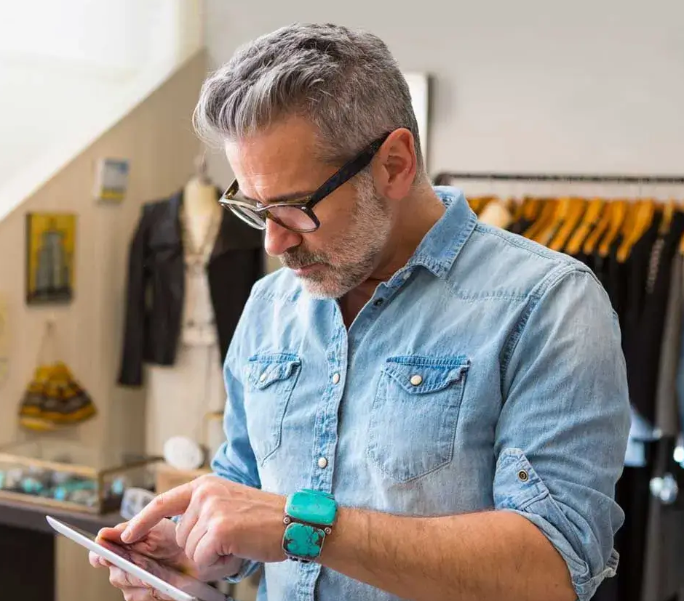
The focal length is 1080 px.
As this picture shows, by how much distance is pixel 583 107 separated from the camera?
13.1 ft

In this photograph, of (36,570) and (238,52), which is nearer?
(238,52)

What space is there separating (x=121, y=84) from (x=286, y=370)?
348 centimetres

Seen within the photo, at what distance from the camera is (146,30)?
15.5 ft

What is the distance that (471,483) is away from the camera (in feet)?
4.41

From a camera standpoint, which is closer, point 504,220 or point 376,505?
point 376,505

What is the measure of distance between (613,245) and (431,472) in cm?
235

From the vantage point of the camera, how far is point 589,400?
1.26 m

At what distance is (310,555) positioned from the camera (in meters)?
1.20

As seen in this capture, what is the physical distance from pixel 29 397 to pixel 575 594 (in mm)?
2898

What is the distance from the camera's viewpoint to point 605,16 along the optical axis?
3.93m

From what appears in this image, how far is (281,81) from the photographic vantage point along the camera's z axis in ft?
4.48

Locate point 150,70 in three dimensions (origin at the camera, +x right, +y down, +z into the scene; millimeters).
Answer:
(-817, -983, 4589)

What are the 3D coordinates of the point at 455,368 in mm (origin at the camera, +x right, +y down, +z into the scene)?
(143, 85, 1362)

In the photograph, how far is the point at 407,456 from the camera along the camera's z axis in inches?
53.8

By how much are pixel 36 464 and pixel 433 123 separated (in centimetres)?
201

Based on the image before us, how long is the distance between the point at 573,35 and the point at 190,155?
170 centimetres

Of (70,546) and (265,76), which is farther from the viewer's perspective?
(70,546)

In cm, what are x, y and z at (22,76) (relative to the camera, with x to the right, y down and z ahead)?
(-134, -94, 452)

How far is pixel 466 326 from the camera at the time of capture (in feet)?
4.56

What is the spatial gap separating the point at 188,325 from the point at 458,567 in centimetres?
291
